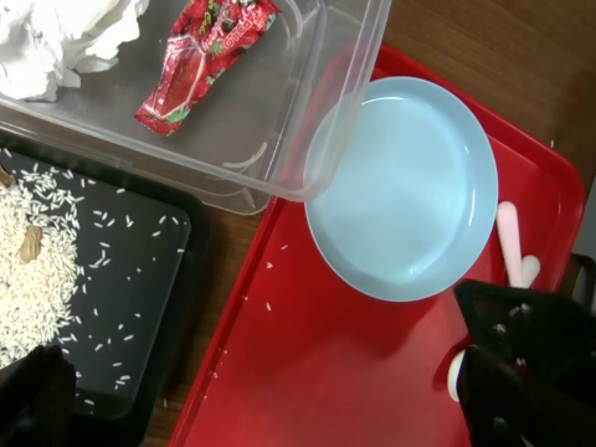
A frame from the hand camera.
Input: Left or right of the gripper: the white tissue at (42, 37)? Return JSON.
Output: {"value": "left"}
Input: Robot, how far are your fingertips from the red wrapper at (210, 56), in inches? Return JSON.
Output: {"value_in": 9.8}
Input: How far away along the pointing direction is the white tissue at (42, 37) from the gripper fingertips, in inches? Return JSON.
Output: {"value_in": 8.2}
